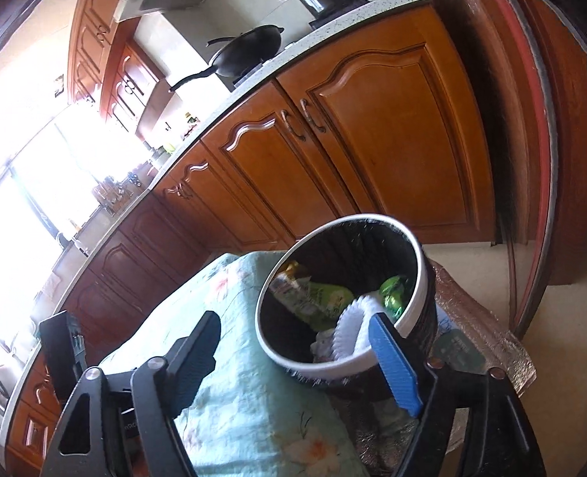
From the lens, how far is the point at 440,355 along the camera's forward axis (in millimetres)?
305

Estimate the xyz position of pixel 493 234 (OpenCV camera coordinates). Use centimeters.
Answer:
(62.4, -2.2, 55.8)

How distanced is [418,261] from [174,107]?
1.93m

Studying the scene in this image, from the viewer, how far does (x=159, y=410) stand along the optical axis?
5.0cm

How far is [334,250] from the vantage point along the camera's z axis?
0.34m

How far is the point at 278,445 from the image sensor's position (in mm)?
160

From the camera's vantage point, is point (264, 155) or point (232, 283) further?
point (264, 155)

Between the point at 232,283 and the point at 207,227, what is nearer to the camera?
the point at 232,283

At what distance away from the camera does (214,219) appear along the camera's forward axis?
1313 millimetres

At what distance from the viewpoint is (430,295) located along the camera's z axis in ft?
0.64

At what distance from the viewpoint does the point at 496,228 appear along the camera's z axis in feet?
1.82

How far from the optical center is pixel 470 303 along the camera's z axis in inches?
15.29

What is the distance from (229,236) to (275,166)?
0.71 meters

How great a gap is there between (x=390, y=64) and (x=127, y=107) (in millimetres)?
1751

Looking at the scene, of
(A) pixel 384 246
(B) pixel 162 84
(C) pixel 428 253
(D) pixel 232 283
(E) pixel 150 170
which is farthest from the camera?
(E) pixel 150 170

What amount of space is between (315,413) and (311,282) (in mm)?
175

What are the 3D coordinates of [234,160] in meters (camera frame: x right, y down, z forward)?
(-0.222, -0.298, 0.860)

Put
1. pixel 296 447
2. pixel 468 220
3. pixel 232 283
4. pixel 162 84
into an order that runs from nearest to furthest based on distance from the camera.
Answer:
pixel 296 447, pixel 232 283, pixel 468 220, pixel 162 84

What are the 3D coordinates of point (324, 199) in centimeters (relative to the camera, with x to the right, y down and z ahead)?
(10.7, -13.5, 81.4)

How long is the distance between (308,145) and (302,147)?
0.02 meters

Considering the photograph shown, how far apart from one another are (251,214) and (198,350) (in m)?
1.03

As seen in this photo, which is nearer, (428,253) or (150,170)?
(428,253)

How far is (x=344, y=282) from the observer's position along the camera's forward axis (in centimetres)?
34.9
